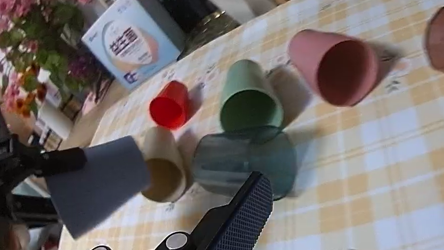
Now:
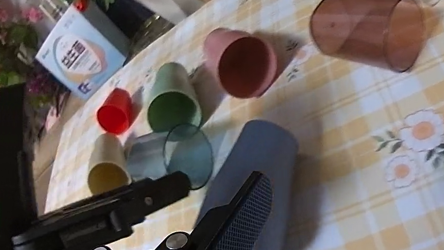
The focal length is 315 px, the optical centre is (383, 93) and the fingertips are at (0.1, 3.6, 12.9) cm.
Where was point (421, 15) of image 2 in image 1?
out of view
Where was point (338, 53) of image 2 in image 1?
out of view
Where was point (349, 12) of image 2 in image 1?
out of view
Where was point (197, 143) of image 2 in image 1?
[278, 148]
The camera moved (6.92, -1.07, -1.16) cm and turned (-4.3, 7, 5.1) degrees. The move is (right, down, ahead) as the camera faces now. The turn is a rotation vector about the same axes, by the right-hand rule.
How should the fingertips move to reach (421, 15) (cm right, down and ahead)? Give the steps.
Same point in image 1: out of view, so can't triangulate
Depth ≈ 29.0 cm
Right of the camera ≈ 3.6 cm
Down from the camera ≈ -7.4 cm
From the fingertips = (right, down, depth) - fingertips = (3.6, -7.4, 29.0) - (0.1, 3.6, 12.9) = (3.5, -11.0, 16.1) cm
Would the fingertips close on that exact spot? no
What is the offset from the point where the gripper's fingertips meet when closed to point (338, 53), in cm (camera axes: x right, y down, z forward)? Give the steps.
Same point in image 1: out of view, so can't triangulate
Depth ≈ 30.7 cm
Right of the camera = (x - centre x) * depth / focal length = (338 - 383) * 30.7 / 315 = -4.4 cm
Down from the camera = (y - centre y) * depth / focal length = (53 - 93) * 30.7 / 315 = -3.9 cm
From the fingertips = (right, down, depth) - fingertips = (-4.4, -3.9, 30.7) - (0.1, 3.6, 12.9) = (-4.5, -7.5, 17.8) cm
Would the fingertips close on that exact spot? no
